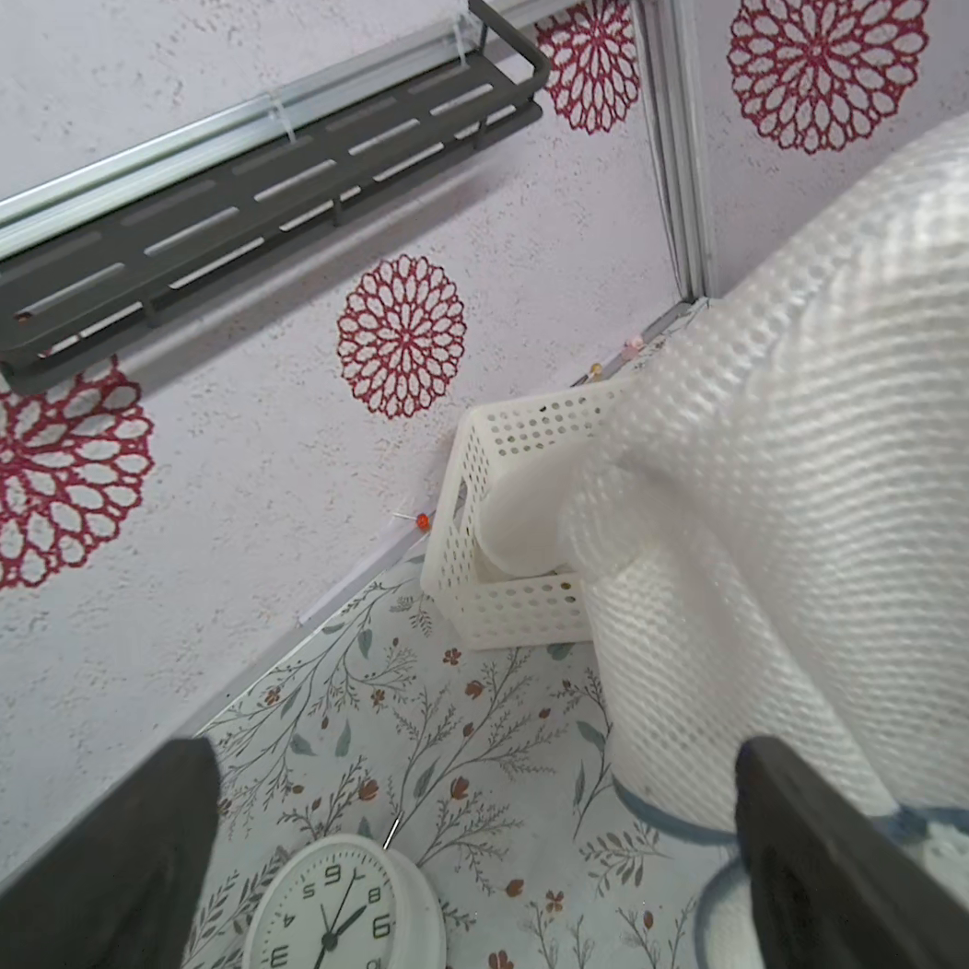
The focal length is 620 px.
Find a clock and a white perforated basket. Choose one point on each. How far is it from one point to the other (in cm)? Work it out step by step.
Clock: pixel (352, 909), depth ≈ 36.4 cm
White perforated basket: pixel (499, 610), depth ≈ 50.5 cm
Offset in the image plane ≈ 15.3 cm
Depth offset = 50.5 − 36.4 = 14.1 cm
Straight-line distance = √(offset in the image plane² + depth offset²) = √(15.3² + 14.1²) = 20.8 cm
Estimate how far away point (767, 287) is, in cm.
12.0
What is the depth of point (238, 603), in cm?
62.0
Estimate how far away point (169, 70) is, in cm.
47.1
